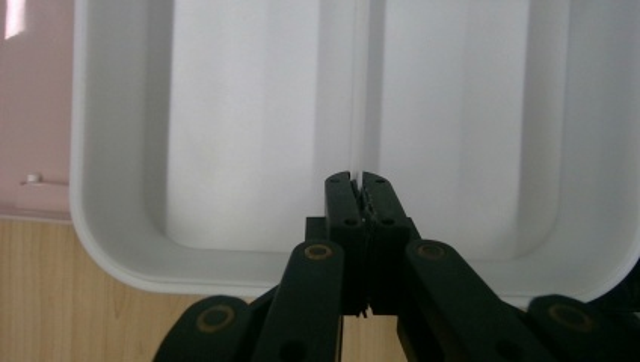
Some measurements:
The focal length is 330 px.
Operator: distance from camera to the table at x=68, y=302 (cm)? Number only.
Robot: 32.1
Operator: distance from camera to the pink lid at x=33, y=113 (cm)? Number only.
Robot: 23.1
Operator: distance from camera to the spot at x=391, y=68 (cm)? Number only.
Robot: 18.0
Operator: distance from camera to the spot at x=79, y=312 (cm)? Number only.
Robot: 32.0
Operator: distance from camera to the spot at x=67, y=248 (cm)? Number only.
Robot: 32.1
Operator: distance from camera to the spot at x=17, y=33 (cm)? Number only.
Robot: 23.4
